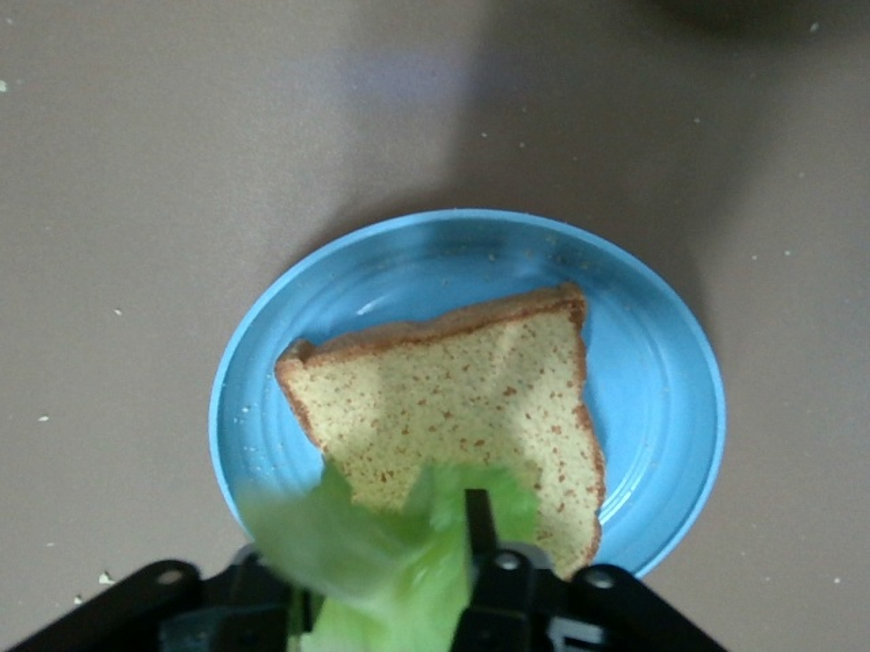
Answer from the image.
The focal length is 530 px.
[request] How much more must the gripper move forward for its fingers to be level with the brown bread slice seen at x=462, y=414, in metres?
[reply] 0.034 metres from the fingertips.
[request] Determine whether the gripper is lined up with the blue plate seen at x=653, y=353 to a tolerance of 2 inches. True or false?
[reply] false
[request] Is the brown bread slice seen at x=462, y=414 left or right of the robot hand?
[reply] Confirmed: right.
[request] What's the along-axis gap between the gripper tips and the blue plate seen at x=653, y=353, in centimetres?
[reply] 4.3 centimetres from the fingertips.
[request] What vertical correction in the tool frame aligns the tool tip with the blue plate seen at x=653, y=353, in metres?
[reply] Move the gripper 0.045 metres up.
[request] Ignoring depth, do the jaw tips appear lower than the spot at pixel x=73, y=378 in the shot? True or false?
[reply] True.
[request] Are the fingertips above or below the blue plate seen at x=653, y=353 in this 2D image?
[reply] In the 2D image, the fingertips are below the blue plate seen at x=653, y=353.
